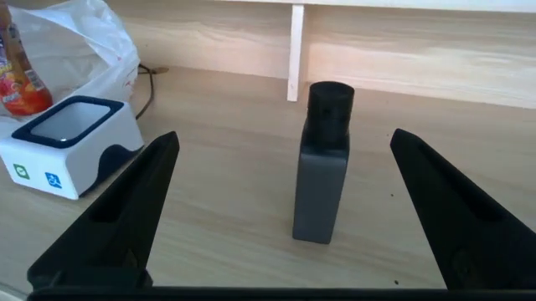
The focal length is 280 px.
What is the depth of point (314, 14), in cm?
48.1
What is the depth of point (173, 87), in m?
0.56
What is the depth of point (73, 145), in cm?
28.3
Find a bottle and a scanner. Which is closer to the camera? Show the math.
Bottle: pixel (321, 192), depth ~ 20.7 cm
Scanner: pixel (58, 155), depth ~ 27.4 cm
Comparison: 20.7 < 27.4
Closer: bottle
